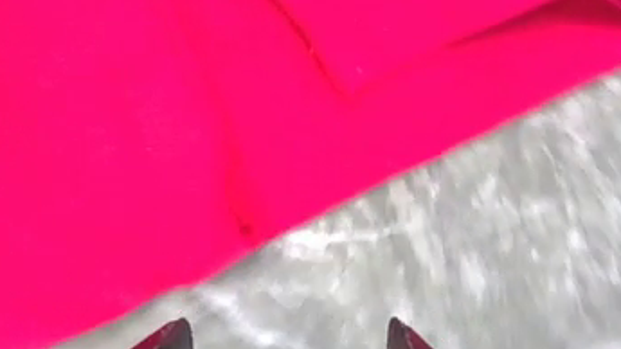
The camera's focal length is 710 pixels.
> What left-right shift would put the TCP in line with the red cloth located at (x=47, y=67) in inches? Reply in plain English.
Roughly 3.5 inches left for the red cloth located at (x=47, y=67).
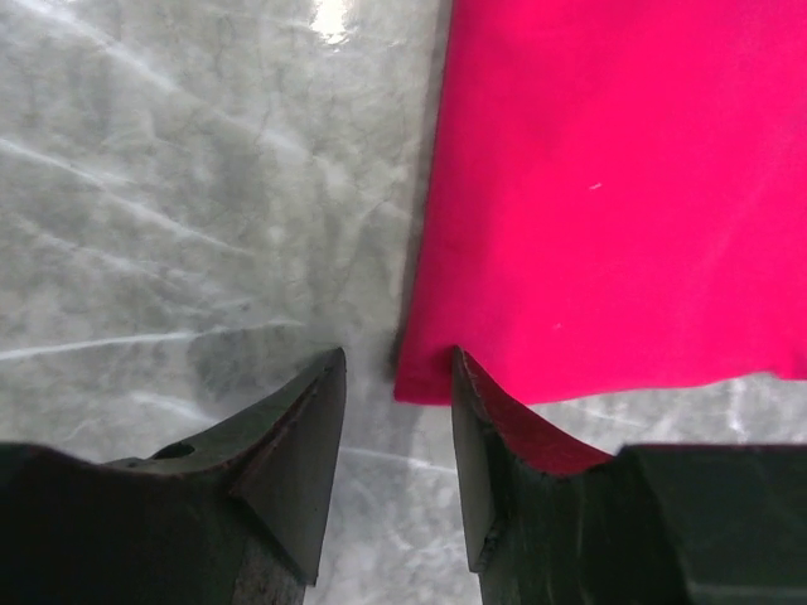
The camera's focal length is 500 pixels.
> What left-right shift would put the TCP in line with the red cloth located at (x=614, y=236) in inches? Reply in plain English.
Roughly 2.8 inches right for the red cloth located at (x=614, y=236).
